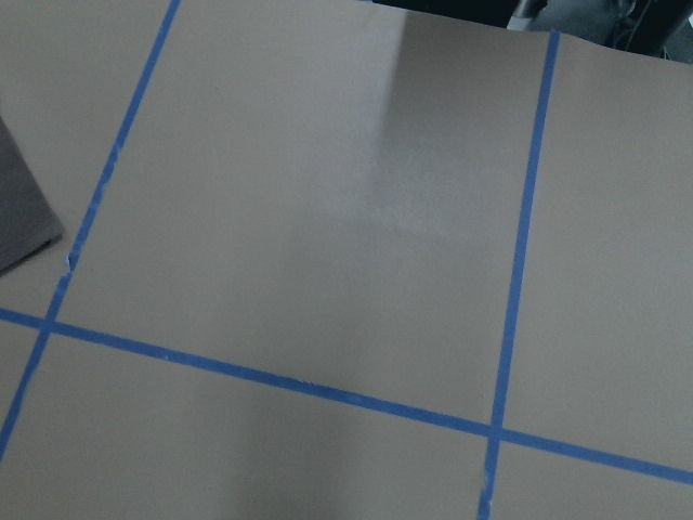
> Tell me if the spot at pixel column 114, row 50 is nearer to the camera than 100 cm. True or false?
true
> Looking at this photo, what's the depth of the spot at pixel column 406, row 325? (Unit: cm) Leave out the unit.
44.6
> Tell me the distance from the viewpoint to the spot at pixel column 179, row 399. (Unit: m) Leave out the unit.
0.430
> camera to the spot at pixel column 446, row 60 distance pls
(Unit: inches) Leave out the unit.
20.5
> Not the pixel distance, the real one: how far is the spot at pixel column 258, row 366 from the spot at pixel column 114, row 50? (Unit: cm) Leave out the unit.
36.6
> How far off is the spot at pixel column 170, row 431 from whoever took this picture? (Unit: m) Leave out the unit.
0.423
